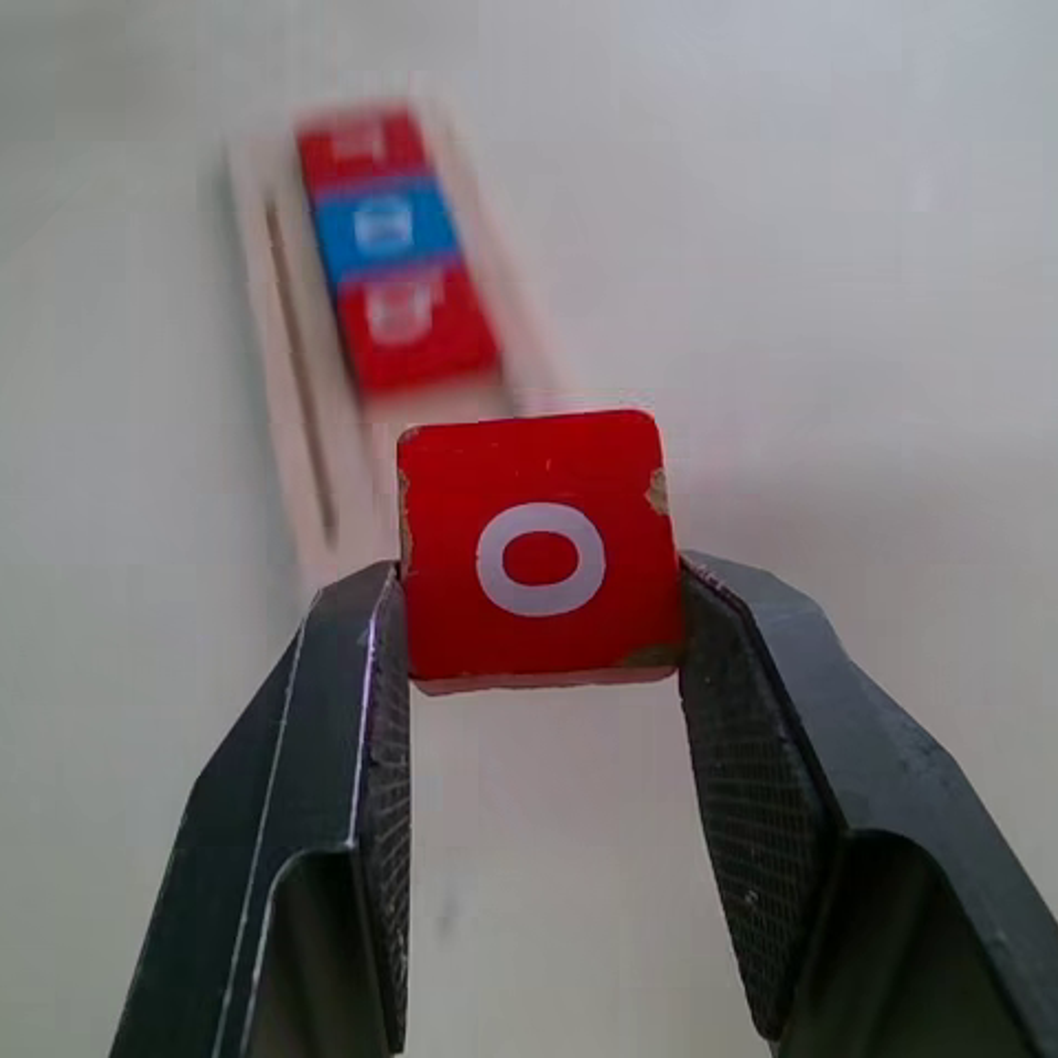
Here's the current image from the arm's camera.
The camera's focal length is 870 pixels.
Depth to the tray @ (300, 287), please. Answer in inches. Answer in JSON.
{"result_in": 8.1}

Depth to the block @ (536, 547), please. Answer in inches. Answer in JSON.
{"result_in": 3.9}

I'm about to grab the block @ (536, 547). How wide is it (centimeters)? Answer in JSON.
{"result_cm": 3.0}

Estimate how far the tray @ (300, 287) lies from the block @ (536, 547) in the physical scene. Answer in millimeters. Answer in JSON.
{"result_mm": 132}

